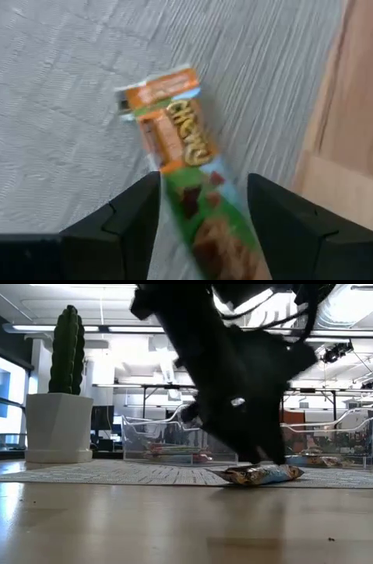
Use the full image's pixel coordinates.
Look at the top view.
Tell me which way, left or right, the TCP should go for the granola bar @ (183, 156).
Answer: Left for the granola bar @ (183, 156).
